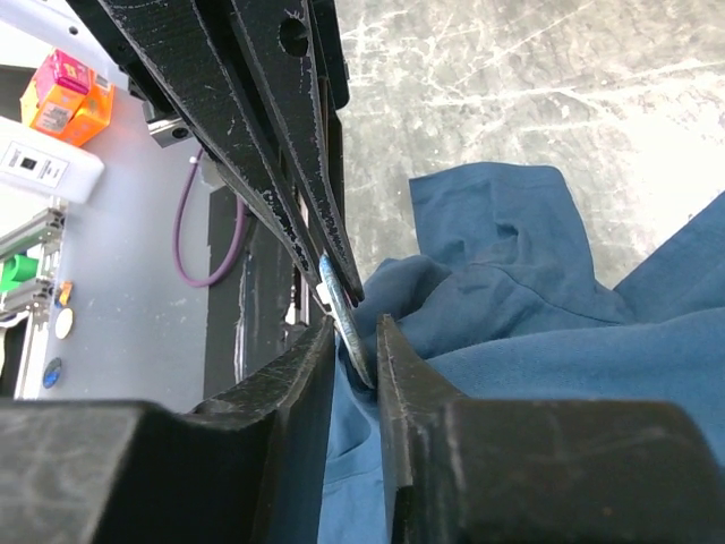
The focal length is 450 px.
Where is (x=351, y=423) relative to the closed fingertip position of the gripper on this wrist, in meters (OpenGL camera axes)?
(-0.009, -0.095, -0.179)

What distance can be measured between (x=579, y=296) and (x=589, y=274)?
0.02 m

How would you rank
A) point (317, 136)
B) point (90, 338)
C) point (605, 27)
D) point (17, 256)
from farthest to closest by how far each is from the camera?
point (17, 256) > point (90, 338) > point (605, 27) > point (317, 136)

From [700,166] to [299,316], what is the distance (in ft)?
1.02

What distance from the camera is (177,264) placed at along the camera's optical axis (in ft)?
1.68

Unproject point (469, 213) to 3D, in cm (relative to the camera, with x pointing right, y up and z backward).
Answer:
(7.1, 4.1, -32.3)

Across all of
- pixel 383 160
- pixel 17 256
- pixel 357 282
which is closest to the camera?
pixel 357 282

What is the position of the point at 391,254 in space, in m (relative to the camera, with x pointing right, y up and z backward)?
(0.016, 0.012, -0.363)

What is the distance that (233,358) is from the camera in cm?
42.9

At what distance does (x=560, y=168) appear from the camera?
30.3 centimetres

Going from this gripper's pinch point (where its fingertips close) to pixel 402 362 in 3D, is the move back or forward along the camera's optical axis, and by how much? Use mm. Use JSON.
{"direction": "back", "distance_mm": 49}

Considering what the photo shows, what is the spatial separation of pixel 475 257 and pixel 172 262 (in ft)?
1.24

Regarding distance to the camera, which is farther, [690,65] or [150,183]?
[150,183]

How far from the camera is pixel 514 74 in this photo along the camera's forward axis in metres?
0.34

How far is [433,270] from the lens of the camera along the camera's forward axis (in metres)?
0.28

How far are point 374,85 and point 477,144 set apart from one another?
0.437 feet

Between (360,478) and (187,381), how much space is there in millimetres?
234

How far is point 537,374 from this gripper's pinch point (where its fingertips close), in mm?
105

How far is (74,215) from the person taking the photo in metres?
0.71

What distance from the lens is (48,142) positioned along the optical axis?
0.64m

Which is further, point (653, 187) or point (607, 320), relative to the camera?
point (653, 187)

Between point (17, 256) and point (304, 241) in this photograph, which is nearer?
point (304, 241)

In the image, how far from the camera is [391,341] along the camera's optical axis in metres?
0.12

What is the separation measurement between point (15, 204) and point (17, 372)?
31.6 cm

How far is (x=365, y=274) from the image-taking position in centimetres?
37.2

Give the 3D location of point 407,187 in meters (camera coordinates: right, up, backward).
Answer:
(0.030, 0.068, -0.370)

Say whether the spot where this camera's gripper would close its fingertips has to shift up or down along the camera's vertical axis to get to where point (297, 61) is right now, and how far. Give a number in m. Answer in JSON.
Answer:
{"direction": "up", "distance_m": 0.074}
